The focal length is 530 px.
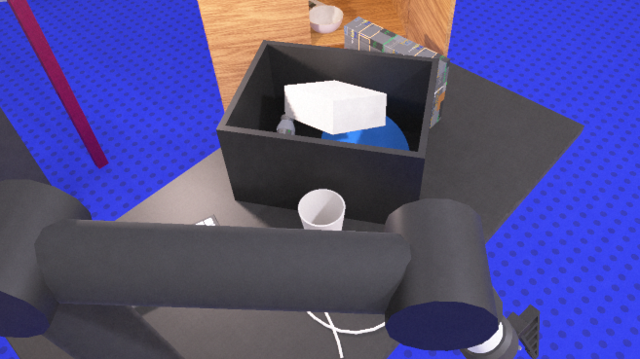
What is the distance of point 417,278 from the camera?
1.416ft

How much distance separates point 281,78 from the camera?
4.178 ft

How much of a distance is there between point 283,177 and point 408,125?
0.37 metres

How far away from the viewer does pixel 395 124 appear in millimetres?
1243

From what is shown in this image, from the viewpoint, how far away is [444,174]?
1214mm

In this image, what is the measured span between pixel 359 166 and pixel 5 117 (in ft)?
4.83

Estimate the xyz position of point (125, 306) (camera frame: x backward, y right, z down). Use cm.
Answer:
(-55.8, -19.9, 13.1)

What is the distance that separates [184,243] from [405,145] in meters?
0.86

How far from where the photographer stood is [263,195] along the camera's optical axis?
3.791ft

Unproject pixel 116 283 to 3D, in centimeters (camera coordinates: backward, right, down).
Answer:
(-43.7, -16.3, 8.4)

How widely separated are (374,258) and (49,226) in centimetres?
27.2

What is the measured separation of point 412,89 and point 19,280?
0.94 meters

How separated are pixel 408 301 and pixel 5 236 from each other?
12.68 inches

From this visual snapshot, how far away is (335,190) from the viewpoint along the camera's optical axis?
1084mm

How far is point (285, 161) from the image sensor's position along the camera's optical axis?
1053mm

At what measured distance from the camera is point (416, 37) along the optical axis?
1.82m

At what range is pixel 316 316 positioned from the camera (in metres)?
1.01

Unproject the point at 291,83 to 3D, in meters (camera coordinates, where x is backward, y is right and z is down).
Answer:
(-1.277, -0.067, -0.232)
